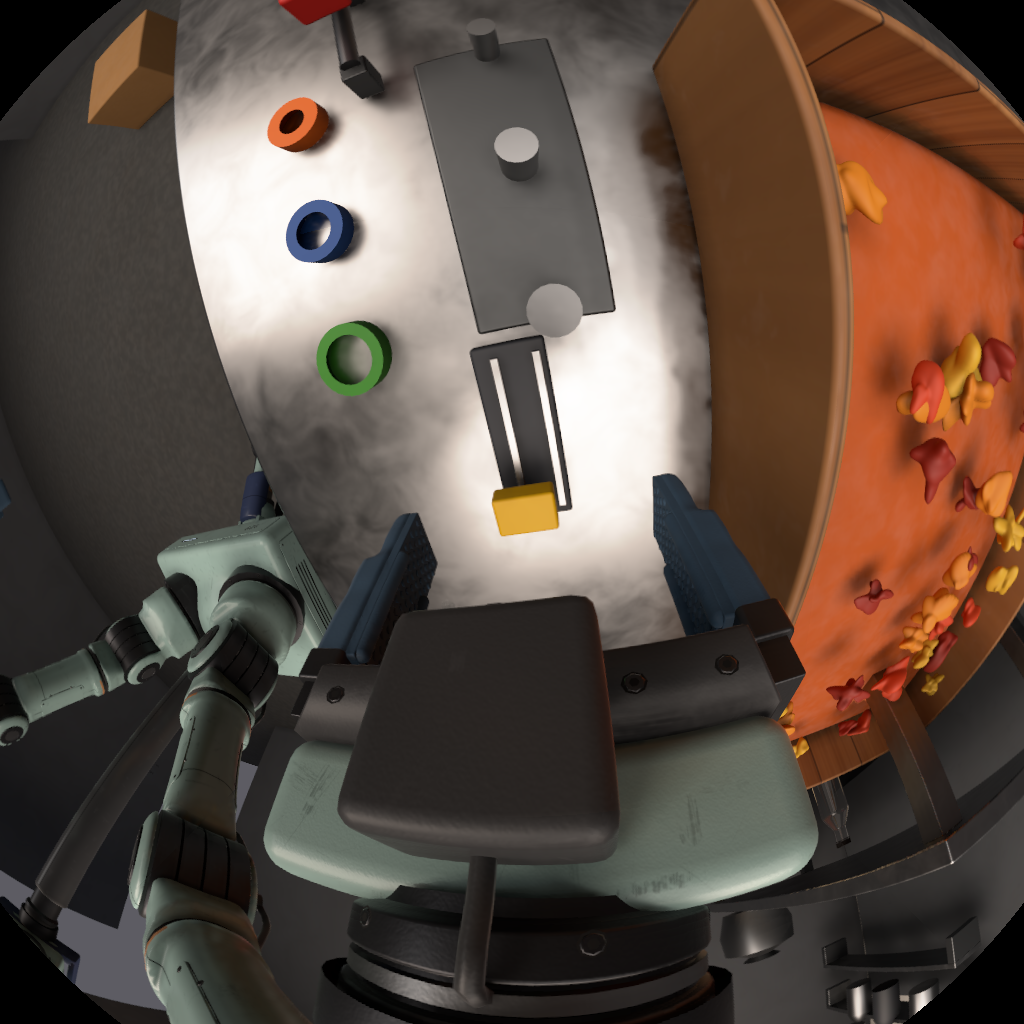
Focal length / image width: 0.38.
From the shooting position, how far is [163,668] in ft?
8.821

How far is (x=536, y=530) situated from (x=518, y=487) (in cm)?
3.8

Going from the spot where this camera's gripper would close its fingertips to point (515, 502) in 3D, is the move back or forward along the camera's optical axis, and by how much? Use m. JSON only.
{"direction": "forward", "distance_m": 0.144}

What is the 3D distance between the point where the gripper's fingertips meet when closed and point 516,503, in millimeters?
145

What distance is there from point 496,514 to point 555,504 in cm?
4.8

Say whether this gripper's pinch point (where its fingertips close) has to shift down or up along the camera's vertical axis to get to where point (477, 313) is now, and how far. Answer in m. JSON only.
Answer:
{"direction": "up", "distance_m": 0.157}

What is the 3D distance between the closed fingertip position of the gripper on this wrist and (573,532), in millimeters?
239

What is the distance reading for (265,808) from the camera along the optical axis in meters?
2.065

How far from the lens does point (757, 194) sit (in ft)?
0.443

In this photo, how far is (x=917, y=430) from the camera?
24.2cm

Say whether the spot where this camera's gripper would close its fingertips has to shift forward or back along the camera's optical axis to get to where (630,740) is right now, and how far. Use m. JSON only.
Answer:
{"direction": "back", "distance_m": 0.104}

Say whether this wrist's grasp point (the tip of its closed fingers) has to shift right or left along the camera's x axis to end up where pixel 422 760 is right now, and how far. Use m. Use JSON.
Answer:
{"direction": "left", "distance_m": 0.020}

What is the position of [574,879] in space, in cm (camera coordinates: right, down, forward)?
(0.8, 4.9, 3.5)

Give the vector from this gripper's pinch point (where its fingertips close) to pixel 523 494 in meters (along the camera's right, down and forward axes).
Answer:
(-0.002, -0.018, 0.145)

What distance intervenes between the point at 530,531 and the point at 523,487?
0.119 feet

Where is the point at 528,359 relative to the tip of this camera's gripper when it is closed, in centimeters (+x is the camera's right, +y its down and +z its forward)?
(0.2, -12.3, 12.9)

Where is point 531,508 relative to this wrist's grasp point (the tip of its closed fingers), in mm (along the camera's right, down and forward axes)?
(5, -7, 146)

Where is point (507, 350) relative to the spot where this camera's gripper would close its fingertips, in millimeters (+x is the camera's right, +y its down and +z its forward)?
(-14, -130, 126)

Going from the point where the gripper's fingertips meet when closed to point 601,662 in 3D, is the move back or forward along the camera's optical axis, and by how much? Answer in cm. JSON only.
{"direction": "back", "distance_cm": 11.3}

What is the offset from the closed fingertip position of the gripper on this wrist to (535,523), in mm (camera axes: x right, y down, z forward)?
(8, 5, 154)
